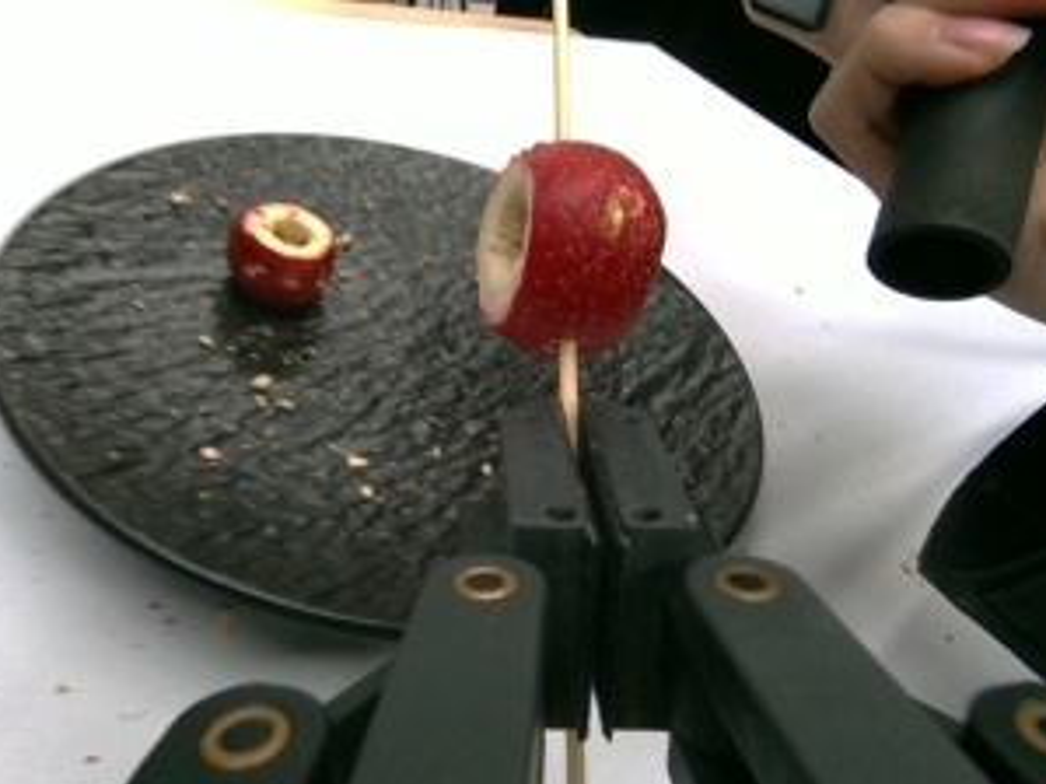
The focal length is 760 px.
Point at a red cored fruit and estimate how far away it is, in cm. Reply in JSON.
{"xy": [278, 239], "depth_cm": 22.1}
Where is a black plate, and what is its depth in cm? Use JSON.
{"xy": [131, 344], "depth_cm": 18.6}
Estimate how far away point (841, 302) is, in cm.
34.8
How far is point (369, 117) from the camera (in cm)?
35.6
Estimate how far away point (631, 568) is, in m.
0.075
